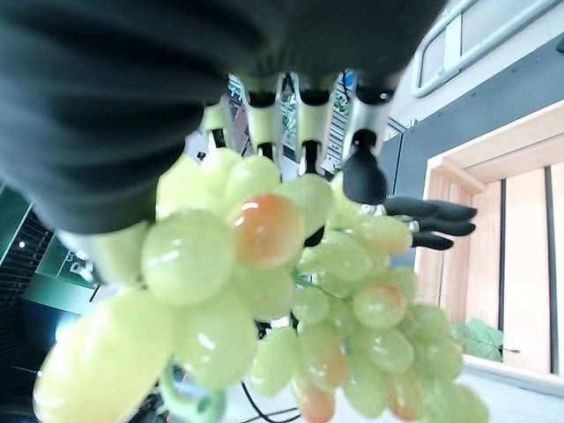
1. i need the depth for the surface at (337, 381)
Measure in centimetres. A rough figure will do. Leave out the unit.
12
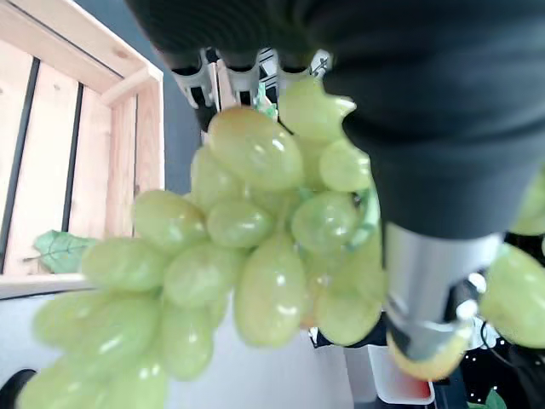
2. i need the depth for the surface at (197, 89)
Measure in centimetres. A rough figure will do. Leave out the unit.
12
